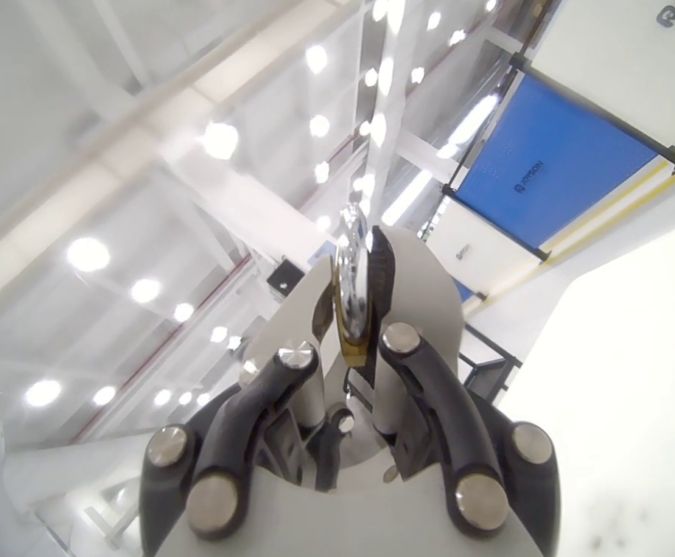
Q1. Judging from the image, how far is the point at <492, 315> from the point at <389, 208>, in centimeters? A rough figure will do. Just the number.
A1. 334

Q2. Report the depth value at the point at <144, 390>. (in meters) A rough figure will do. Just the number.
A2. 4.98

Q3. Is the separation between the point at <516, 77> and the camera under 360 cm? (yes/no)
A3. yes

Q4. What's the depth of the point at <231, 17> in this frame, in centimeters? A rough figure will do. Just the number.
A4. 295

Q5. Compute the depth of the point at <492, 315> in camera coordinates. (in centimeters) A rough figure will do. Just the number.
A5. 318

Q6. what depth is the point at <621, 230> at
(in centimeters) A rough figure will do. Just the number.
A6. 186

